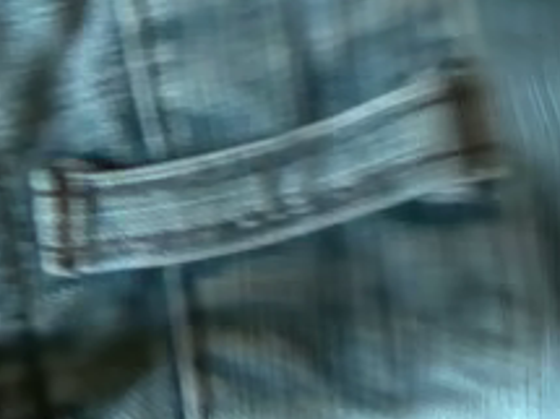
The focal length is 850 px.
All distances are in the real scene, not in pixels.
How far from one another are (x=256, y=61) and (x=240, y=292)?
29mm

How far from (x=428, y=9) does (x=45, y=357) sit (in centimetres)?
6.3

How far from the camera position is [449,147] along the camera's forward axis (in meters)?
0.105

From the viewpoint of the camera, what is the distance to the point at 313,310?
108 mm

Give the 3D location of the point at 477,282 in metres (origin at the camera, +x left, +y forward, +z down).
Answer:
(-0.026, 0.112, 0.009)

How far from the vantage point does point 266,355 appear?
10.8cm

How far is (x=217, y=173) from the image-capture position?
10.3 centimetres

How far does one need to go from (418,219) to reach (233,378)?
3.0 centimetres

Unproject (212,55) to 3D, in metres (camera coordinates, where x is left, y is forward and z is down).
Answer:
(0.008, 0.101, -0.019)

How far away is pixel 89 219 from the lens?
102 mm

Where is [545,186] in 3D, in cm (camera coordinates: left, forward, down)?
(-3.9, 12.7, -0.4)

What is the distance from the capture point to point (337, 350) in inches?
4.33

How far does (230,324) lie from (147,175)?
0.021 m

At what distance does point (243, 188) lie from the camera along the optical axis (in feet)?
0.340

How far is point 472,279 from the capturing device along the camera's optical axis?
11.2 cm

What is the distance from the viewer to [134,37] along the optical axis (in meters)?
0.100

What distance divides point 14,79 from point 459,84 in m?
0.054
